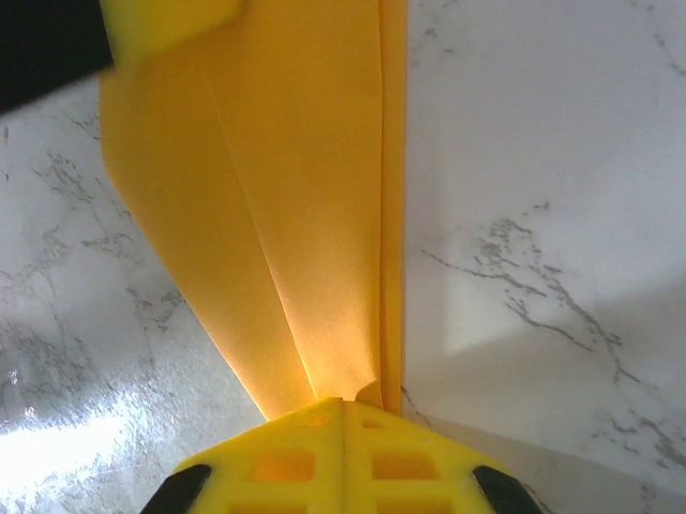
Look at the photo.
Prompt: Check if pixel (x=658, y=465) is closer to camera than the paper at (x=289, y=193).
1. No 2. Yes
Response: 2.

